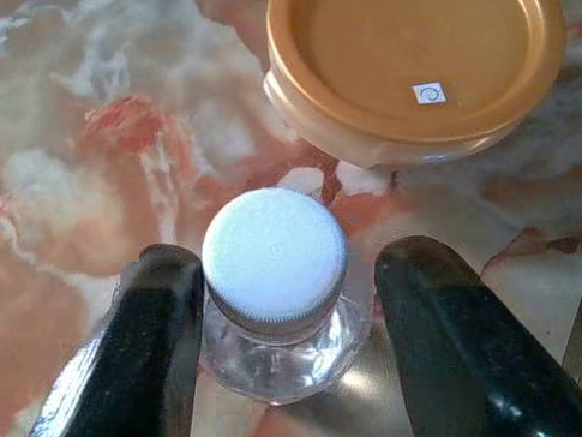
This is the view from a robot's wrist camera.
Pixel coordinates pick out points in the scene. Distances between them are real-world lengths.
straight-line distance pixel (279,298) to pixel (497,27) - 18.0cm
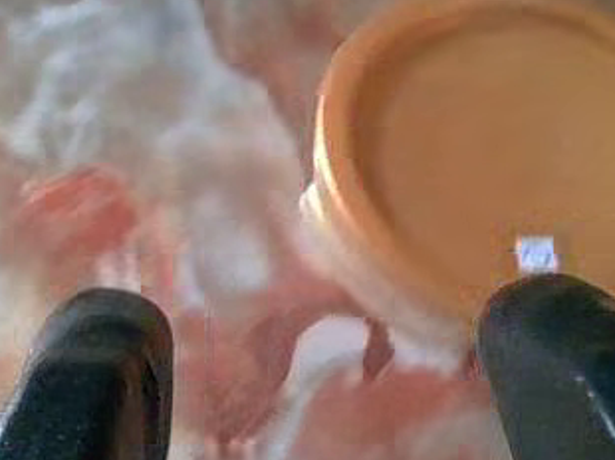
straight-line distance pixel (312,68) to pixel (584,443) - 25.3cm
